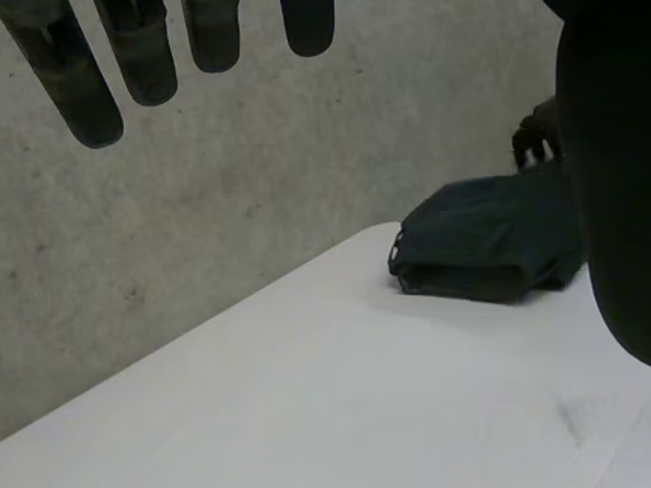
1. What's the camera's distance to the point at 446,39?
1.151 m or so.
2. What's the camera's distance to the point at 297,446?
0.432 m or so.
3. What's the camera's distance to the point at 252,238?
0.832 m or so.
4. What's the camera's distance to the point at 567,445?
0.354 m or so.
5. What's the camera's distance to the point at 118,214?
0.695 m or so.
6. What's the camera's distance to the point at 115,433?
0.539 m or so.
